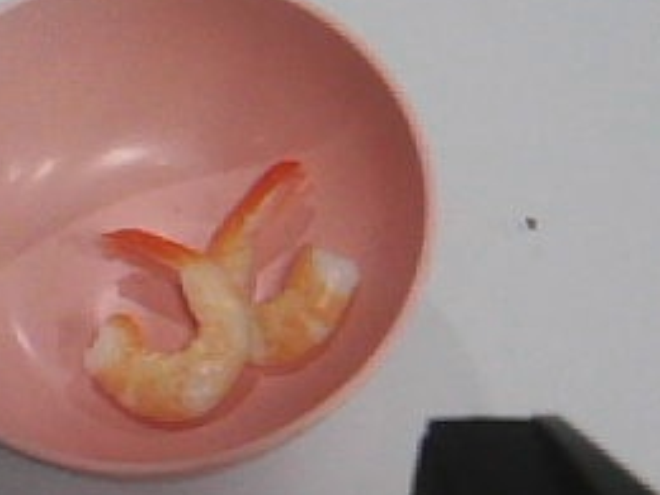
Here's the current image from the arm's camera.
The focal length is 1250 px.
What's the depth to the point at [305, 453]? Approximately 32.9 cm.
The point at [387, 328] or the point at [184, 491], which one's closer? The point at [387, 328].
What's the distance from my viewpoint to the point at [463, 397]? Approximately 33.8 cm.
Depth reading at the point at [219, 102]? Approximately 34.0 cm.
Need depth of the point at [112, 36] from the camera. Approximately 32.6 cm.
